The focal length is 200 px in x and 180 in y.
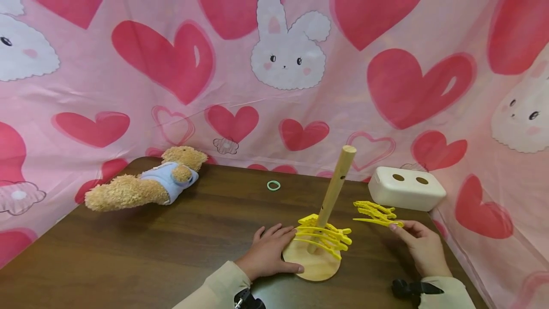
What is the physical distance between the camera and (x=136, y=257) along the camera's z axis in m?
0.44

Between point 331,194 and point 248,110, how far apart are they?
35.7 centimetres

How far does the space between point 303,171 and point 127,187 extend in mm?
517

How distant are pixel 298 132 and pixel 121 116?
51.0cm

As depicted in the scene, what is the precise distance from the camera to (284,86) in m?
0.51

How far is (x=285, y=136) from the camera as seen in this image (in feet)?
2.05

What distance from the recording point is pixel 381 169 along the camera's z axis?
0.64 metres

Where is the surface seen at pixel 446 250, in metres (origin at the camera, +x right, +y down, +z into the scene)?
(0.442, 0.279, 0.514)

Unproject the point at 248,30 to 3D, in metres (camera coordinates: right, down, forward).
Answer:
(-0.058, -0.296, 0.431)

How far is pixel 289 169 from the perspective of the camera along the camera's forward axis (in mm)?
725

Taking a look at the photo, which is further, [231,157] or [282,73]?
[231,157]

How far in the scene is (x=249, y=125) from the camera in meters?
0.60

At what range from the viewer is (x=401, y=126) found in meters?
0.57

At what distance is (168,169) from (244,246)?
307 millimetres

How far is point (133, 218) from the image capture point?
526mm

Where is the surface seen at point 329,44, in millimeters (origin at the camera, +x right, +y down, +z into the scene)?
(120, -269, 443)

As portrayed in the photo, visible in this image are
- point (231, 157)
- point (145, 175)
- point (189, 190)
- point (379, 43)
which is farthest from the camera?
point (231, 157)

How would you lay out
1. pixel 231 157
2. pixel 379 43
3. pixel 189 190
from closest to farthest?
pixel 379 43 → pixel 189 190 → pixel 231 157

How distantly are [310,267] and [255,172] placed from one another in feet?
1.18

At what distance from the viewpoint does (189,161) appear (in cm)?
59.9

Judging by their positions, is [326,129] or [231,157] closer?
[326,129]

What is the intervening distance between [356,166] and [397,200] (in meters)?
0.16

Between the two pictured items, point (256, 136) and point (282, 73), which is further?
point (256, 136)
